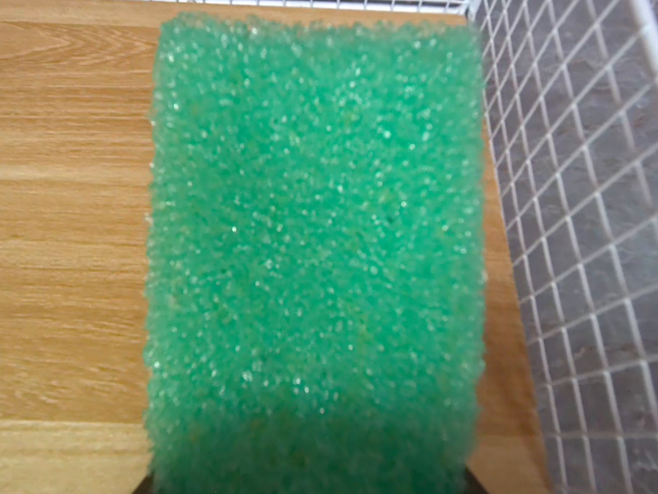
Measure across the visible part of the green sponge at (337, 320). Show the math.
Physical span ≈ 6.4 cm
Opposite edges: (147, 317), (483, 323)
Span in pixels = √((483 − 147)² + (323 − 317)²) = 336 px
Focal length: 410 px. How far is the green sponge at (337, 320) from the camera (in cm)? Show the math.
Distance = focal length × physical span ÷ span in pixels = 410 × 6.4 ÷ 336 = 7.8 cm
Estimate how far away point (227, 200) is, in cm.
8.1
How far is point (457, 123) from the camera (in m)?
0.081
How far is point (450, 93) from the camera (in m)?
0.081
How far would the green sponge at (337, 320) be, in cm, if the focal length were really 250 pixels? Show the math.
Distance = focal length × physical span ÷ span in pixels = 250 × 6.4 ÷ 336 = 4.8 cm
